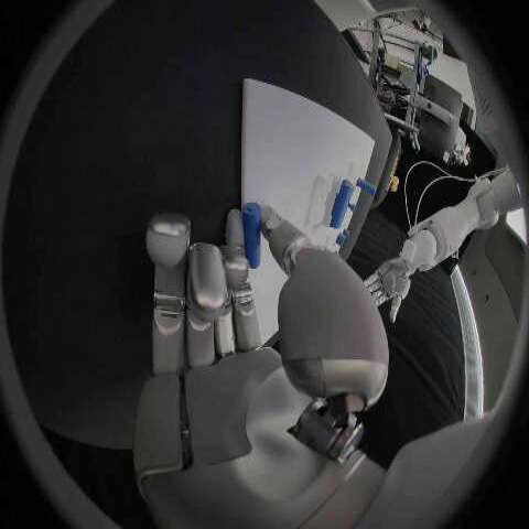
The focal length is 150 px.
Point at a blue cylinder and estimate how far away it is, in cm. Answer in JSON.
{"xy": [250, 212], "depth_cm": 11.5}
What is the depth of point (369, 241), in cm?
161.3
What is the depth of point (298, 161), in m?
0.134
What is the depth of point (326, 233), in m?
0.278
